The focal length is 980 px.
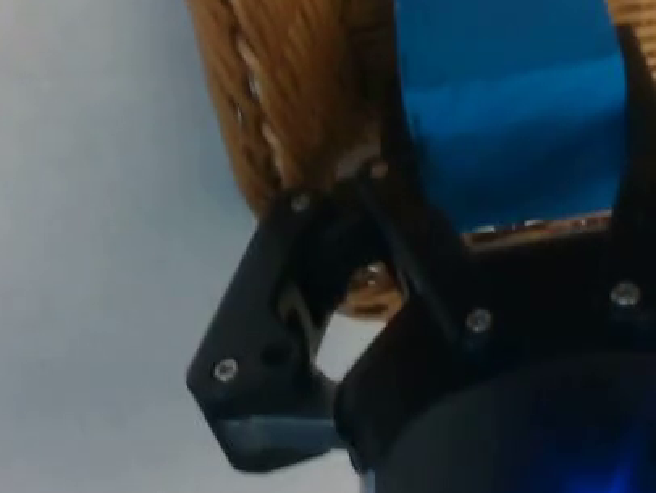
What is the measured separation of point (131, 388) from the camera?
15.27 inches

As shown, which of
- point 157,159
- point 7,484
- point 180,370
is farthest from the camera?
point 7,484

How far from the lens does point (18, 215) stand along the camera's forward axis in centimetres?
33.0

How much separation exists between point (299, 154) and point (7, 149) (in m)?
0.110

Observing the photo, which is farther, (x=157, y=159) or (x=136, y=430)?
(x=136, y=430)

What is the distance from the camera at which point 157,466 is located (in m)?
0.420

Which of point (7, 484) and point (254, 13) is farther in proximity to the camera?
point (7, 484)

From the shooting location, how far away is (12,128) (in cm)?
30.8

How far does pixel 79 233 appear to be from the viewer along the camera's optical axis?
33.6 centimetres

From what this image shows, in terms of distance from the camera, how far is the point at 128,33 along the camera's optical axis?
0.288m

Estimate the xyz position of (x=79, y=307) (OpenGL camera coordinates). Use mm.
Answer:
(-88, -22, -358)

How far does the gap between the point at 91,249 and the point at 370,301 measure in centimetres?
11.0

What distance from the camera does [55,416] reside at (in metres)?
0.395

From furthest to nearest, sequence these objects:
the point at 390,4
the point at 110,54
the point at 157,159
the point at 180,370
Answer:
the point at 180,370, the point at 157,159, the point at 110,54, the point at 390,4

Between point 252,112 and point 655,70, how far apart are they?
0.421 feet

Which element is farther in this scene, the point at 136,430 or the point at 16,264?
the point at 136,430

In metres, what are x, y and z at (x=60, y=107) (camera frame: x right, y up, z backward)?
(-0.081, 0.042, -0.303)

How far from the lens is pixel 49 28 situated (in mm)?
286

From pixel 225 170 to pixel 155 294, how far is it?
6.1 centimetres

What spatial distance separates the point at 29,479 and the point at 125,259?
0.130 m

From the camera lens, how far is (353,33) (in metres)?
0.275

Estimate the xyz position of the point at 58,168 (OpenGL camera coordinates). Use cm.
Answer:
(-8.5, 2.5, -31.8)
